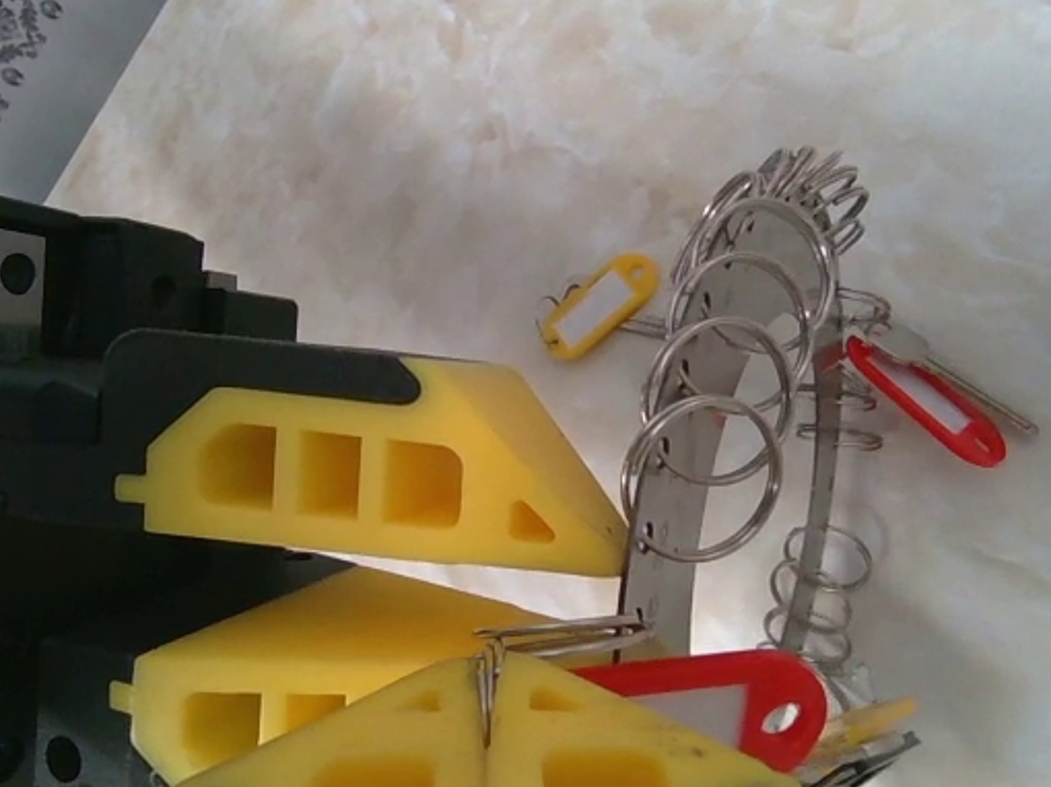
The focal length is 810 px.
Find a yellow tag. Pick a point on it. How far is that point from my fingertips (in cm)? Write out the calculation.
Where the fingertips would meet: at (490, 702), depth: about 9.3 cm
Yellow tag: at (604, 299), depth: about 29.1 cm
Ahead = object depth - fingertip depth = 29.1 - 9.3 = 19.8 cm
Right of the fingertips: about 4.2 cm
Down from the fingertips: about -7.0 cm
Straight-line distance = sqrt(ahead^2 + right^2 + down^2) = sqrt(19.8^2 + 4.2^2 + (-7.0)^2) = 21.4 cm
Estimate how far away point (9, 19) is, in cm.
58.9
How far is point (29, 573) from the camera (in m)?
0.11
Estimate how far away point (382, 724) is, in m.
0.07
